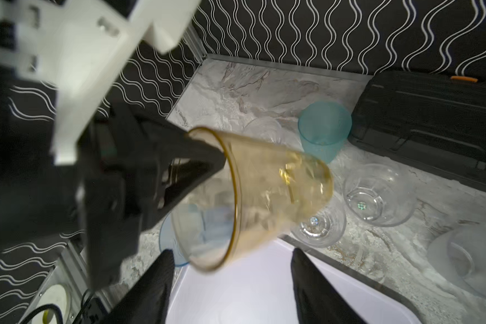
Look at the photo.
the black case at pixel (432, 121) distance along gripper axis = 8.9 inches.
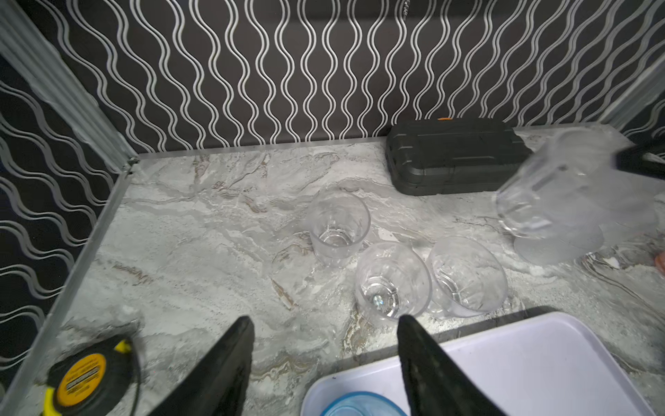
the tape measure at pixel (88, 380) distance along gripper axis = 2.9 inches.
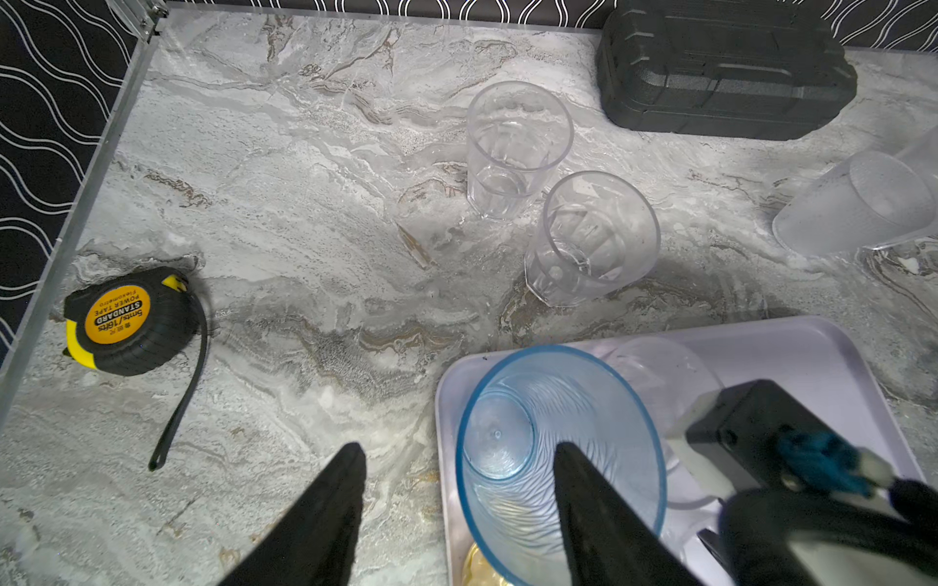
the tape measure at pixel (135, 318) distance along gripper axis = 5.2 inches.
